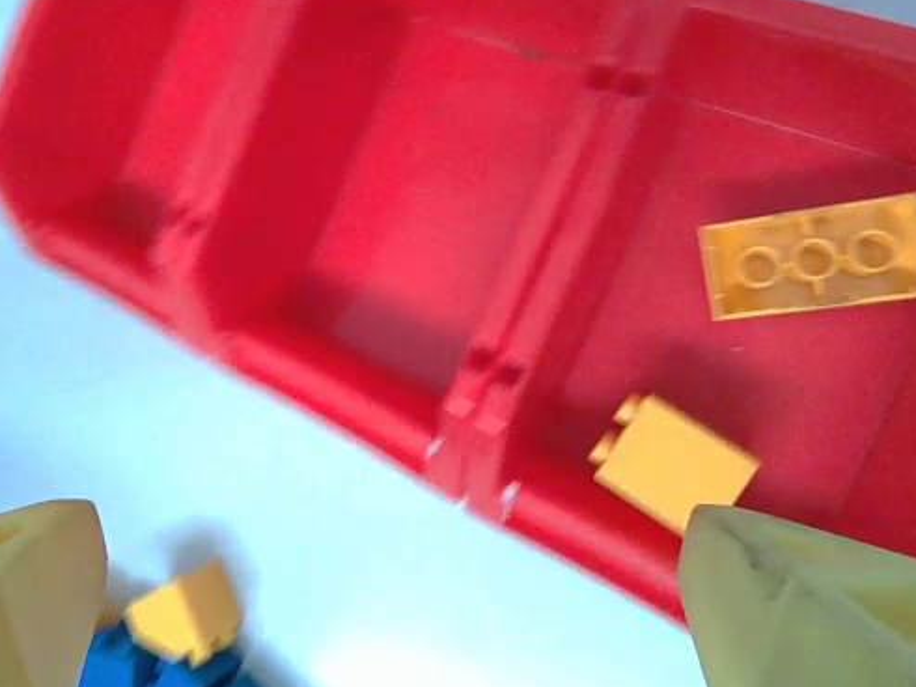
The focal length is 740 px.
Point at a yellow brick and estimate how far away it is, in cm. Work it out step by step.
Location: (185, 620)
Edge pixels: (168, 583), (206, 658)
Apparent size = √((206 - 168)² + (658 - 583)²) = 84 px
Physical size ≈ 3.4 cm
Distance from the camera = focal length · physical size / apparent size = 740 · 3.4 / 84 = 30.0 cm
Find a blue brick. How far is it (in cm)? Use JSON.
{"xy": [118, 669], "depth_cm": 31.4}
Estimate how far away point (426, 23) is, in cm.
31.4
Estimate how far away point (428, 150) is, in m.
0.31
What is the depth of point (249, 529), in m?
0.33
